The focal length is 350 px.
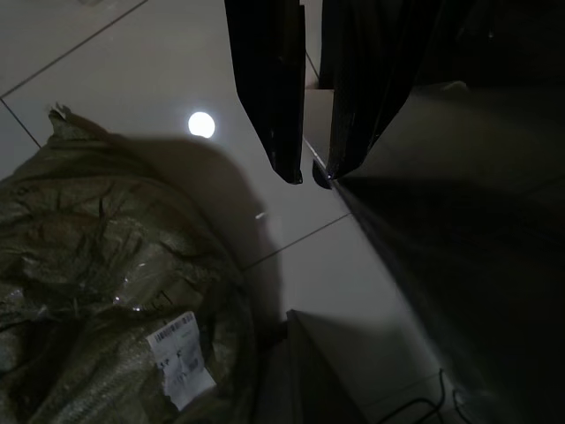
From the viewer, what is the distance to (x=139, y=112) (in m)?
0.69

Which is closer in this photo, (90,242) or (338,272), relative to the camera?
(90,242)

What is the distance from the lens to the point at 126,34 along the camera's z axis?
2.115 feet

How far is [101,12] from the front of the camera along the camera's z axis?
0.63 meters

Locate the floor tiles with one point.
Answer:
(133, 79)

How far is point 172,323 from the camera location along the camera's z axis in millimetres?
432

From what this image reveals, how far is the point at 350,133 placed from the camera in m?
0.09

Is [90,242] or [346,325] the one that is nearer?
[90,242]

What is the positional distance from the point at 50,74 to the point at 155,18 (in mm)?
229

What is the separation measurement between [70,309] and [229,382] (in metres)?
0.24

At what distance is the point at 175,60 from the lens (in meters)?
0.67

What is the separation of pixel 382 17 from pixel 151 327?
43.3 centimetres

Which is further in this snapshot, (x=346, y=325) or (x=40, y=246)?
(x=346, y=325)

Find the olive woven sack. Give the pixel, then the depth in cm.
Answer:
(98,292), 42.1 cm

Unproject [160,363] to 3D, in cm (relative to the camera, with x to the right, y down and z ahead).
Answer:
(-14.8, 17.8, 42.0)

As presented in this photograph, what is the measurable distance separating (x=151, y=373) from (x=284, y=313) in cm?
49.4

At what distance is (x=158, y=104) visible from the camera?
689 millimetres

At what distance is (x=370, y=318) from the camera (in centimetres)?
89.1

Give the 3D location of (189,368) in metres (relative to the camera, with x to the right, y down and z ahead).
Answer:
(-0.123, 0.200, 0.458)
